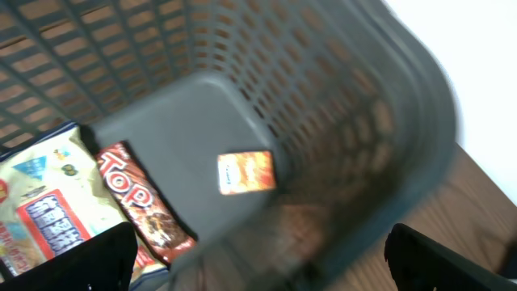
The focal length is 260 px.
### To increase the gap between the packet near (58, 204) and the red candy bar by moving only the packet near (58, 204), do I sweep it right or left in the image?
left

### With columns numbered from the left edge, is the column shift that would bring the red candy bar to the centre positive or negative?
positive

